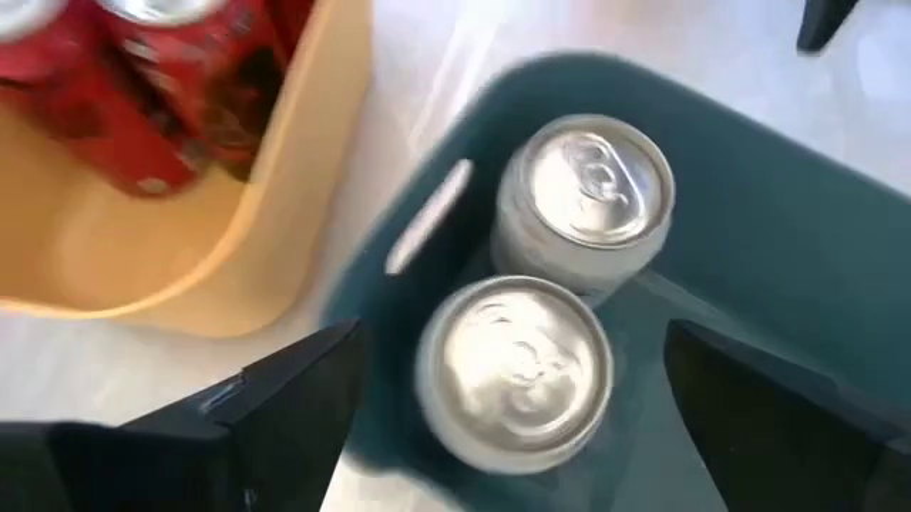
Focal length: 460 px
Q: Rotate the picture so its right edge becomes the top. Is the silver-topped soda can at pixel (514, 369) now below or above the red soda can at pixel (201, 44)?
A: above
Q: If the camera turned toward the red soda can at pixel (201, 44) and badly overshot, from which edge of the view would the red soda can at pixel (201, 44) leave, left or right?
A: right
